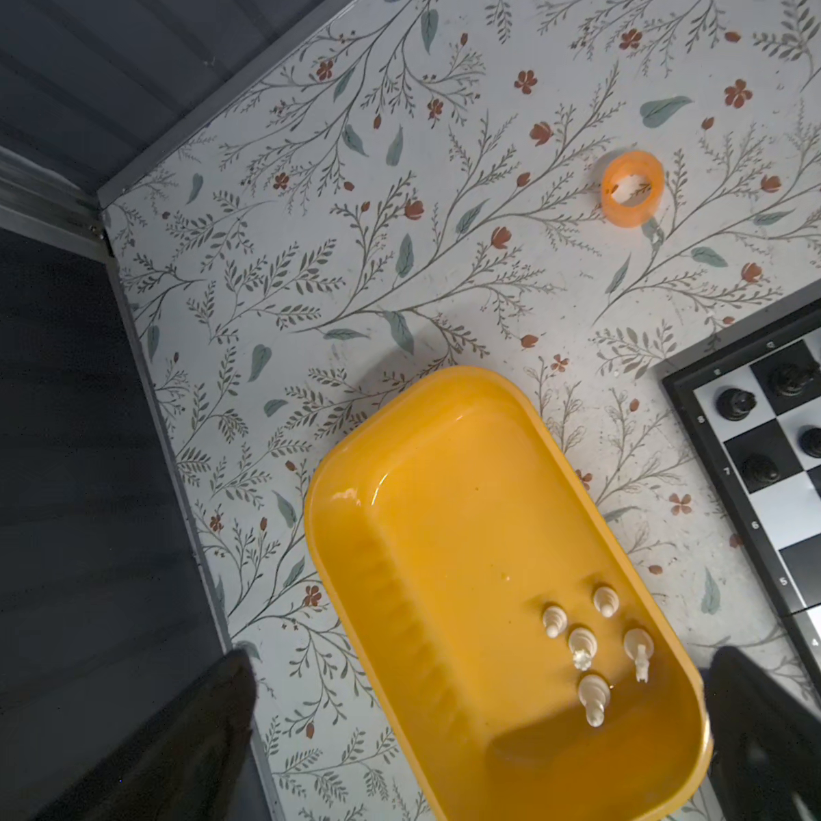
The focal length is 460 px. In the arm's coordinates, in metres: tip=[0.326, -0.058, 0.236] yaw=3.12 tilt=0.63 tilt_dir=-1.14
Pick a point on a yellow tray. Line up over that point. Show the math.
Yellow tray: at (458, 534)
Going straight down, the gripper lands at: (574, 525)
Gap right in the image ≈ -0.081 m
Gap up in the image ≈ -0.009 m
Image right, in the arm's axes = (cos(yaw), sin(yaw)) = (cos(3.12), sin(3.12)) = (-1.000, 0.022)
Image up, in the arm's axes = (-sin(yaw), cos(yaw)) = (-0.022, -1.000)
Move = gap right × image right + gap up × image up = -0.081 × (-1.000, 0.022) + (-0.009) × (-0.022, -1.000) = (0.081, 0.007) m
New position = tip + move = (0.326, -0.058) + (0.081, 0.007) = (0.407, -0.051) m
Distance to move = √(0.081² + 0.007²) = 0.081 m
Lined up before moving (within 0.02 m)? 0.081 ≥ 0.02, so no
